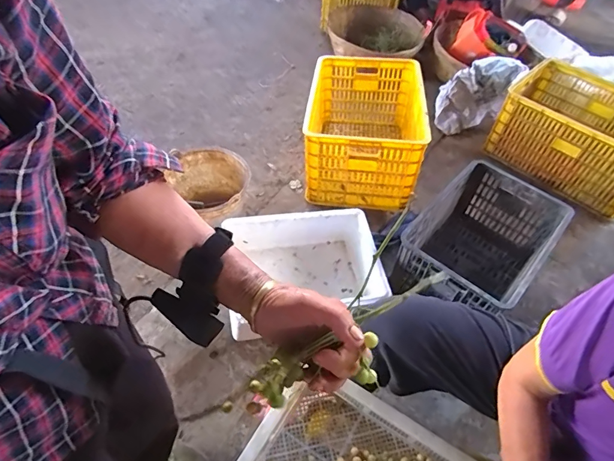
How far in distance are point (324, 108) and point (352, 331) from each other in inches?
67.40

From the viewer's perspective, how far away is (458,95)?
189.7 cm

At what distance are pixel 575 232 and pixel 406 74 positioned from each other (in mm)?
933

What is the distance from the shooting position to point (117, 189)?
34.9 centimetres

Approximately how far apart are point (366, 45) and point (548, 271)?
143.6 cm

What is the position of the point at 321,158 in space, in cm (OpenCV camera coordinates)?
(5.1, -25.2, 138.7)

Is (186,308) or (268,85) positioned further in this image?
(268,85)

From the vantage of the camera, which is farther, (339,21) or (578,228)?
(339,21)

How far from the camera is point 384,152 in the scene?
4.335 ft

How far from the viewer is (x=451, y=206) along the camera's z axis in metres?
1.472

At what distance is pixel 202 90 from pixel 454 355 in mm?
1829

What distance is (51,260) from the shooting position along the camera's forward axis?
271 mm

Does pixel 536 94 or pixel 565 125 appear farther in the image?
pixel 536 94

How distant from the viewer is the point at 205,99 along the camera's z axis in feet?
6.662

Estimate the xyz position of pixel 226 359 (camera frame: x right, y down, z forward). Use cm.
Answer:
(-23.9, 38.5, 118.6)

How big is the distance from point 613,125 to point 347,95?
115.4 cm

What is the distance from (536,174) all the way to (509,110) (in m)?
0.309

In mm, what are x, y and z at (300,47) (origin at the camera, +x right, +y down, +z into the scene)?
(-43, -1126, 2452)

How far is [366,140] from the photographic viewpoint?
1271 millimetres

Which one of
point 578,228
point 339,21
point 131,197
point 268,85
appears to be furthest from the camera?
point 339,21

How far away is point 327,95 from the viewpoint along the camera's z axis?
1846 mm

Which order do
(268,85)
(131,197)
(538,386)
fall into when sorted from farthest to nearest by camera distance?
(268,85), (538,386), (131,197)

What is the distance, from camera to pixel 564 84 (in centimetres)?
176.8
